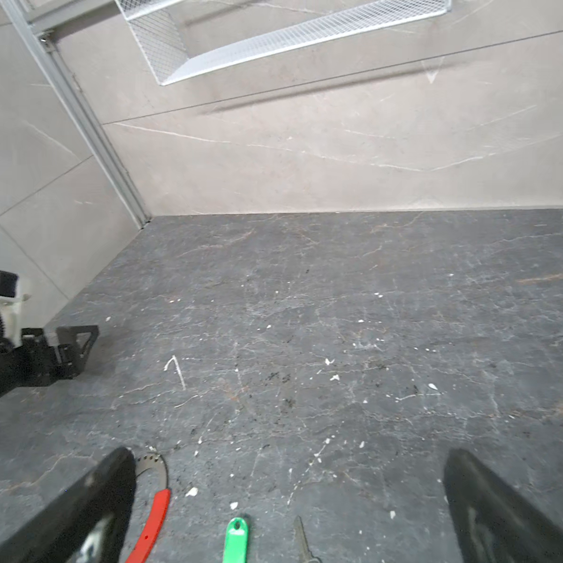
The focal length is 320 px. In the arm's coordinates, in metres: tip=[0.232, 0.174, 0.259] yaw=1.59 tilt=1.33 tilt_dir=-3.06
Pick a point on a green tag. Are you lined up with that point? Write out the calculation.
Green tag: pixel (237, 536)
Spot straight below the gripper: below the picture
Error right in the picture ≈ -0.108 m
Error up in the picture ≈ 0.040 m
Picture right, in the arm's axes = (cos(yaw), sin(yaw)) = (cos(1.59), sin(1.59)) = (-0.019, 1.000)
Picture up, in the arm's axes = (-sin(yaw), cos(yaw)) = (-1.000, -0.019)
Move = error right · picture right + error up · picture up = -0.108 · (-0.019, 1.000) + 0.040 · (-1.000, -0.019) = (-0.038, -0.109) m
Target = tip + move = (0.232, 0.174) + (-0.038, -0.109) = (0.194, 0.065) m
Distance to move = √((-0.038)² + (-0.109)²) = 0.115 m
Lined up (within 0.02 m)? 0.115 ≥ 0.02, so no
